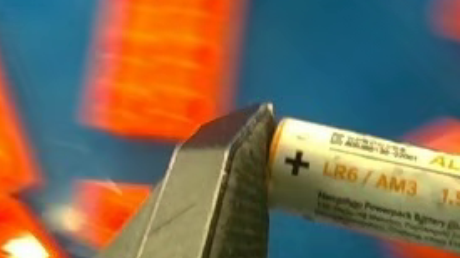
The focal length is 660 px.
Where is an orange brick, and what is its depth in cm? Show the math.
Pixel: (171, 19)
Opposite edges: (99, 26), (239, 46)
Span in pixels = √((239 − 99)² + (46 − 26)²) = 141 px
Real span ≈ 4.3 cm
Distance from the camera = focal length × real span ÷ span in pixels = 660 × 4.3 ÷ 141 = 20.1 cm
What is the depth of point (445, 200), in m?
0.091
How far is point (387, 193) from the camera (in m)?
0.092
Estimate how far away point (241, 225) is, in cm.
7.6
